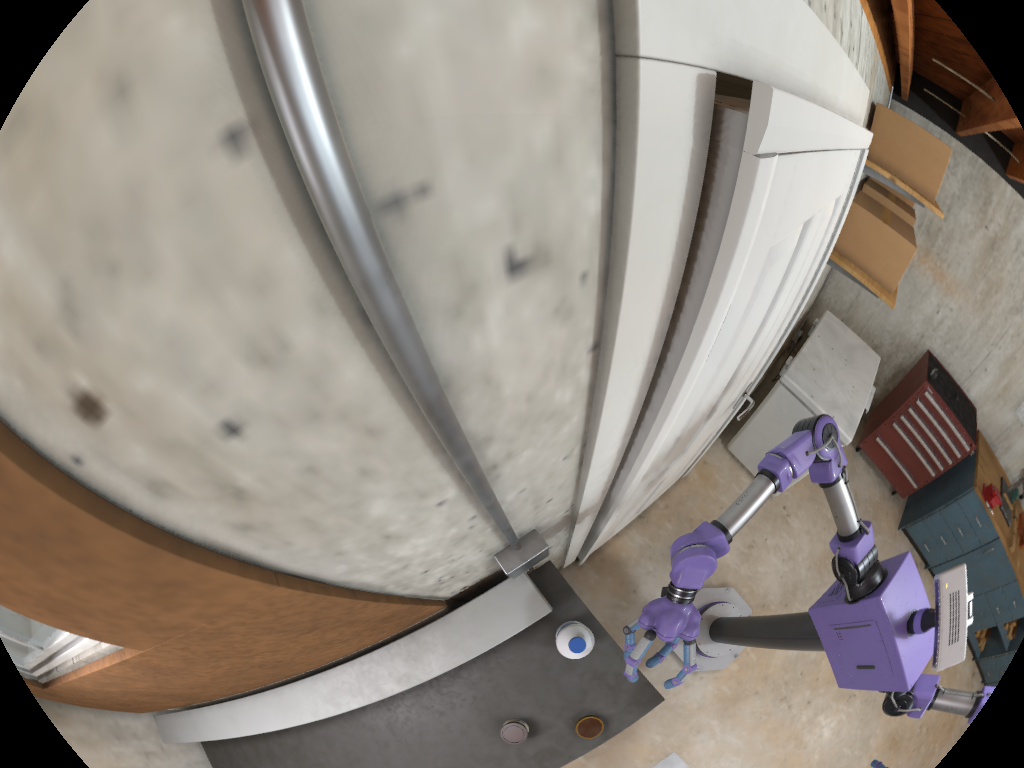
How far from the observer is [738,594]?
1424 mm

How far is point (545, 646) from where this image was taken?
76.0 centimetres

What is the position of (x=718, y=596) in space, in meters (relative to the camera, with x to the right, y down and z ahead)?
(1.174, 1.208, 1.449)

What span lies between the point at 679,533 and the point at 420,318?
211.8 cm

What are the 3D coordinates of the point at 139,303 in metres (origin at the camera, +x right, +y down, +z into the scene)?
(-0.147, -0.032, 0.075)

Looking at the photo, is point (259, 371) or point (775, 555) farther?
point (775, 555)

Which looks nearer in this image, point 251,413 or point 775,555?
point 251,413

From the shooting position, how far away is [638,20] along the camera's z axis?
0.290 ft

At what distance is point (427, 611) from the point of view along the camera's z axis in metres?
0.610

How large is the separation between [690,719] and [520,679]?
1.457 metres

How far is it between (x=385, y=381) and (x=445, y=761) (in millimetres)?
1144

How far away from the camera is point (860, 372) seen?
1.264 metres

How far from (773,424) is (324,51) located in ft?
7.042

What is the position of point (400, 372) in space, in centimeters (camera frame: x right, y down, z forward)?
(-5.7, -0.6, 17.1)

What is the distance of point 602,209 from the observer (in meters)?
0.191

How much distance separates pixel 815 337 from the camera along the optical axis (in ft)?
4.756

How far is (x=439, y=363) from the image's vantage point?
0.665 ft

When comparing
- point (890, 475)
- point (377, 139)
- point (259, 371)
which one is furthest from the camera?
point (890, 475)

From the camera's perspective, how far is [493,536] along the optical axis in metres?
0.518

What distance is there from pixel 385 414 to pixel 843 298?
3120 millimetres

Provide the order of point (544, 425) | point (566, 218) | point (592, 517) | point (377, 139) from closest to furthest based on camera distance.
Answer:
point (377, 139)
point (566, 218)
point (544, 425)
point (592, 517)

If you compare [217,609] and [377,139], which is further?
[217,609]

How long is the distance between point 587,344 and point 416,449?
163 mm
